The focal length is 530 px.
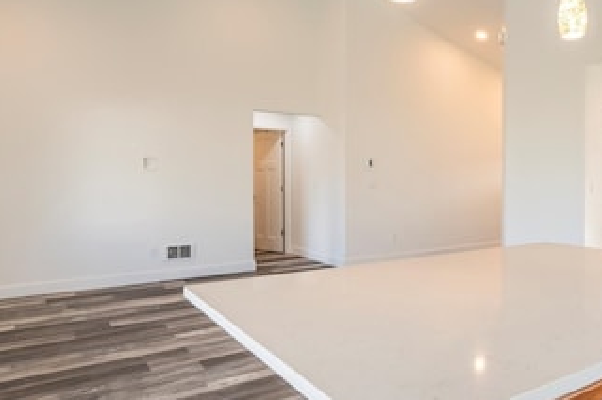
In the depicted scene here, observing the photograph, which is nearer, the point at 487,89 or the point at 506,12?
the point at 506,12

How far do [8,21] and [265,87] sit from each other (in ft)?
8.62

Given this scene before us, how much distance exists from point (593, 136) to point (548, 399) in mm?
4661

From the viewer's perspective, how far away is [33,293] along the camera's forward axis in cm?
619

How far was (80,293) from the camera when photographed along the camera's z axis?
244 inches

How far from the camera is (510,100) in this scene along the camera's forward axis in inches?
220

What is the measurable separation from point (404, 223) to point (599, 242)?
292cm

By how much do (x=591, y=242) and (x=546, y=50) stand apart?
206cm

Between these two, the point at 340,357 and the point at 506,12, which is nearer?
the point at 340,357

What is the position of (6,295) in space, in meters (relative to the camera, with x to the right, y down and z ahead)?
(-2.80, 0.92, 6.12)

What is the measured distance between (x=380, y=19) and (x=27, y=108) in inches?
162

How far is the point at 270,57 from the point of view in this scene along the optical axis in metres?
6.95

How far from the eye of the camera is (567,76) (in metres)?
4.84

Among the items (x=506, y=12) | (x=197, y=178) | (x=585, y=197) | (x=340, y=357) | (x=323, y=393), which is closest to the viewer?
(x=323, y=393)

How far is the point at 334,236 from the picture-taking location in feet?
23.4

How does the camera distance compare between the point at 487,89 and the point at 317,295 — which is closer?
the point at 317,295

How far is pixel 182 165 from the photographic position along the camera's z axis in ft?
21.7

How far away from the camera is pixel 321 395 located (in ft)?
2.90

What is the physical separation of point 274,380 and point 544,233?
3.27 m

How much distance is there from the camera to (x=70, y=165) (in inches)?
245

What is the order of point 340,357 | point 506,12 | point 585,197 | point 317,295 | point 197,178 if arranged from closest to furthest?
point 340,357
point 317,295
point 585,197
point 506,12
point 197,178

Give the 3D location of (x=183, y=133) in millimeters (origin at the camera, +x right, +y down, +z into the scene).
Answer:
(-1279, -803, 6584)

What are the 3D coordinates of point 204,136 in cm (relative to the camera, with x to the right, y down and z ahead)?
(-107, -77, 668)
